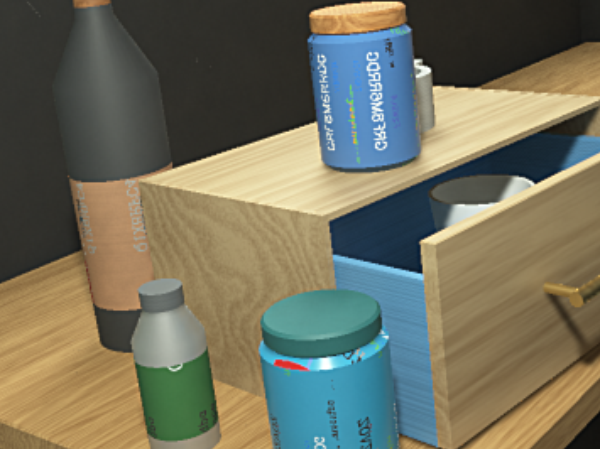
[INFO] the jar at (330,397) range from camera: 61cm
[INFO] the bottle at (174,373) distance from viewpoint: 70cm
[INFO] the point at (245,324) camera range: 78cm
[INFO] camera range to the point at (372,189): 73cm
[INFO] more remote of the point at (376,316) and the point at (159,218): The point at (159,218)
[INFO] the point at (592,358) z distance from camera: 78cm
